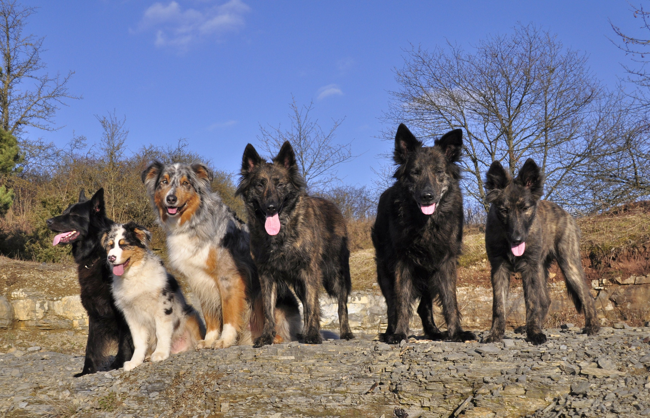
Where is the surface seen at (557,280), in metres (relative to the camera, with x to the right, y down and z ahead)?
(6.41, 1.98, 12.54)

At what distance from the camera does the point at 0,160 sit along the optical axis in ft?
54.9

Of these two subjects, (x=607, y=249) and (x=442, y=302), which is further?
(x=607, y=249)

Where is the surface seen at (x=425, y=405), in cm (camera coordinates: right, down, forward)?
(95, 186, 428)

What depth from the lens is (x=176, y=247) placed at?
252 inches

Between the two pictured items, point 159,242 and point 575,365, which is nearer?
point 575,365

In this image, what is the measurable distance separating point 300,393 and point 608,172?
1402 cm

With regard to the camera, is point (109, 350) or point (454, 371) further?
point (109, 350)

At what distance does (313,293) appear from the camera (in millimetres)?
5992

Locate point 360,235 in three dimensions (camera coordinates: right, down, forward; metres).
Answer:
(1.48, 1.14, 19.17)

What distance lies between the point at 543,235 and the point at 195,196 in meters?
4.88

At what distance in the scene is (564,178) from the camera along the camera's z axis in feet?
52.2

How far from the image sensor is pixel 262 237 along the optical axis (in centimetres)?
614

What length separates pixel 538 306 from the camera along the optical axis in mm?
5664

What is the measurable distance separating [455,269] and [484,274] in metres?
8.10

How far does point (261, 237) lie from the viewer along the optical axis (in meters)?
6.15

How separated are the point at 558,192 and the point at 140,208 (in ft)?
51.8

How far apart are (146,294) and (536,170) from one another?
530 centimetres

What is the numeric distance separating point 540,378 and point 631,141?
1323 cm

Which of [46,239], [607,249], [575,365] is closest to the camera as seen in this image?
[575,365]

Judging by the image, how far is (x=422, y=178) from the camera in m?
5.73

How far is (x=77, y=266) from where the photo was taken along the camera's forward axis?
21.3 ft

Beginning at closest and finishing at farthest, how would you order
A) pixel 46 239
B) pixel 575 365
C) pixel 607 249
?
pixel 575 365 < pixel 607 249 < pixel 46 239
